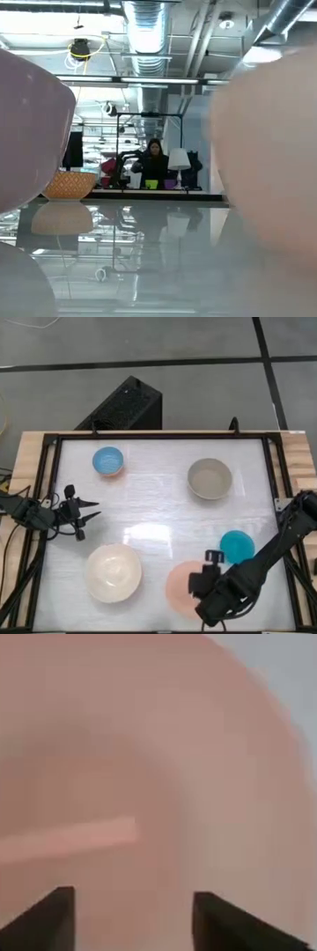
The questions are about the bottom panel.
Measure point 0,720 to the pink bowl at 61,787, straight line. 40 millimeters
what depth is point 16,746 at 196 millimeters
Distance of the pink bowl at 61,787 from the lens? 200 millimeters
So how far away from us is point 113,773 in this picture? 207 millimeters
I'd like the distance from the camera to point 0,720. 196 millimeters
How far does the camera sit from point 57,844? 195 millimeters
